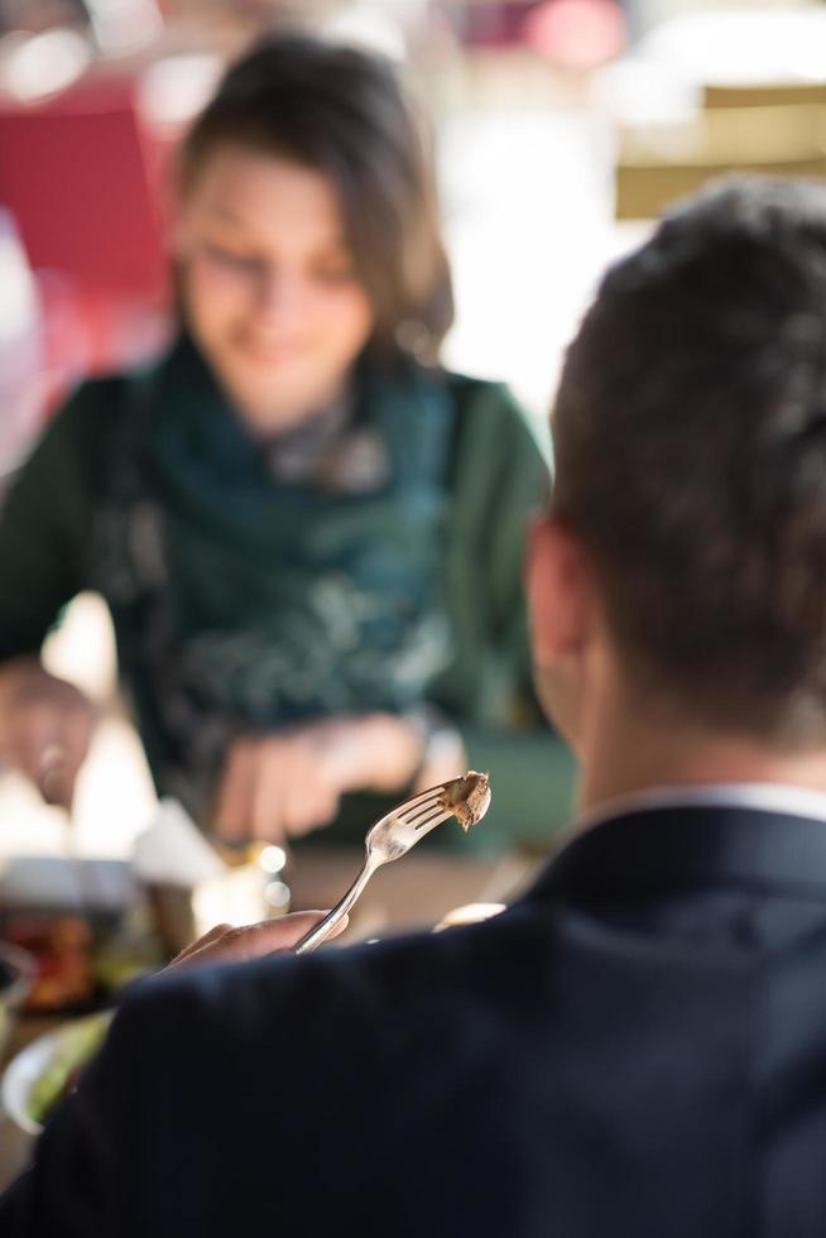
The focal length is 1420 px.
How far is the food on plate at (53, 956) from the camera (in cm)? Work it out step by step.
Edges: (47, 912), (47, 1013)
Physical span ~ 8.4 cm
Apparent span = 1013 - 912 = 101 px
Distance = focal length * physical span / apparent span = 1420 * 8.4 / 101 = 118.1 cm
